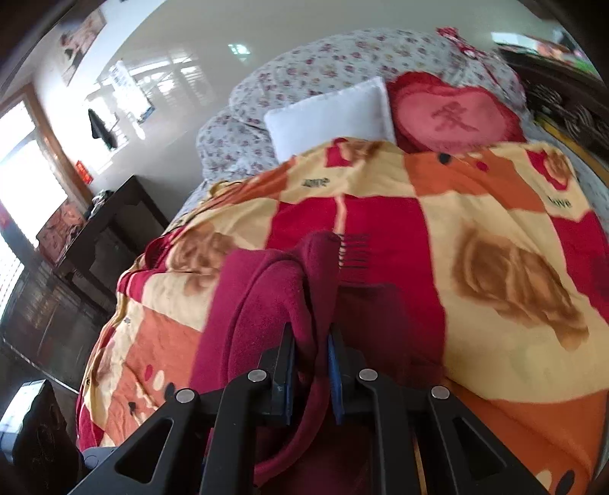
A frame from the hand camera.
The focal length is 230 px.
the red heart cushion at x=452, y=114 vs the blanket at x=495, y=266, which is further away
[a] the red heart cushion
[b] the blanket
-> [a]
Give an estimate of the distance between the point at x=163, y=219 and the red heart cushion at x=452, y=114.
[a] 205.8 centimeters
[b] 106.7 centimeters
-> [a]
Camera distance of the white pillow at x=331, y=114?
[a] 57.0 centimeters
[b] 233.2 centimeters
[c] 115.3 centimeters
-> [a]
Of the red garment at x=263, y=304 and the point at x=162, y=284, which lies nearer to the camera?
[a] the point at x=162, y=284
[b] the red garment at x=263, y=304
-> [b]
